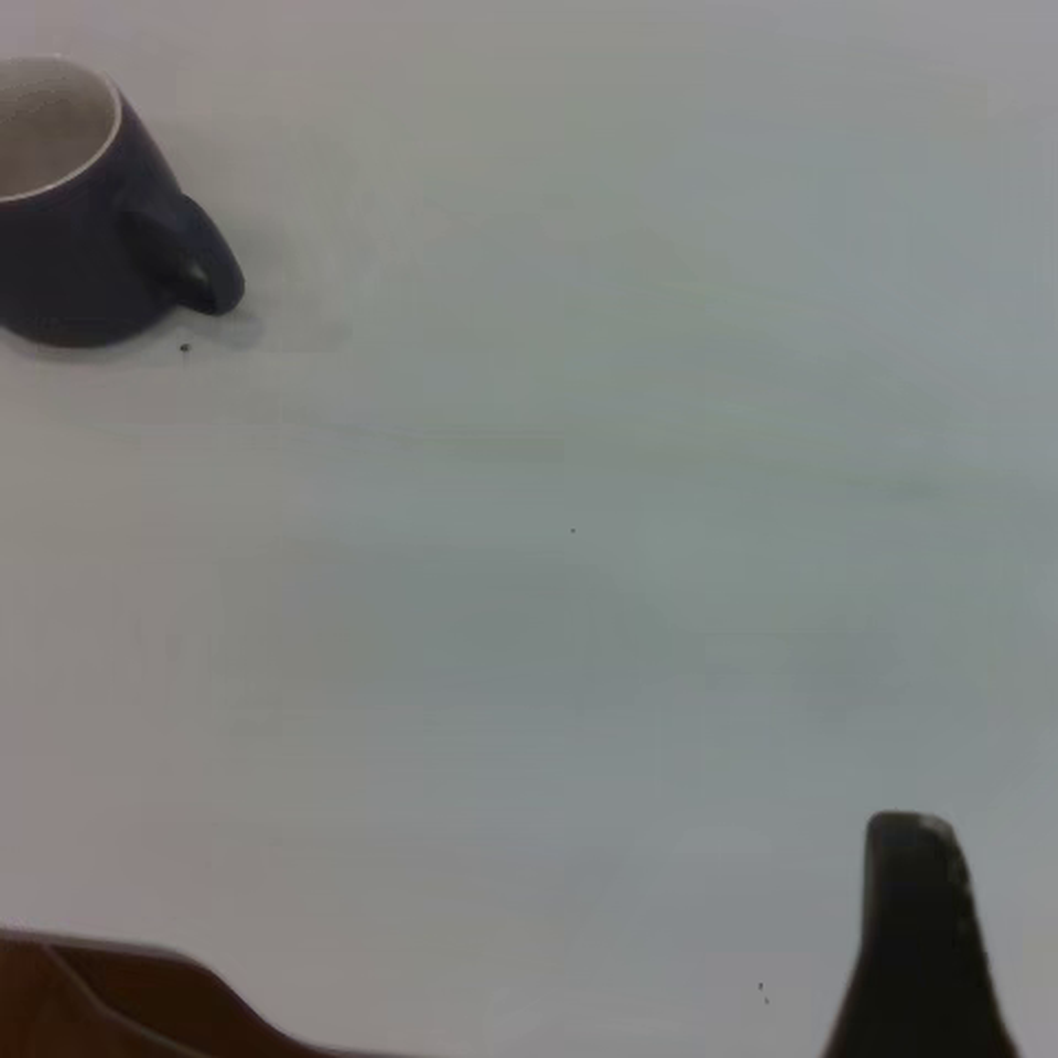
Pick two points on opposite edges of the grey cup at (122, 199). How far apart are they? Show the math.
True span ≈ 10.1 cm
Edges: (122, 93), (122, 340)
Apparent span = 340 − 93 = 247 px
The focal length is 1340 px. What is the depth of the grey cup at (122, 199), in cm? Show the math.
Depth = focal length × true span / apparent span = 1340 × 10.1 / 247 = 54.8 cm
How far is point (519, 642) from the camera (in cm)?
50.6
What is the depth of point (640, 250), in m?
0.596
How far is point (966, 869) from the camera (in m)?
0.467
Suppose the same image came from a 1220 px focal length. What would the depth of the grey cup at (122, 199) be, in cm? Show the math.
Depth = focal length × true span / apparent span = 1220 × 10.1 / 247 = 49.9 cm
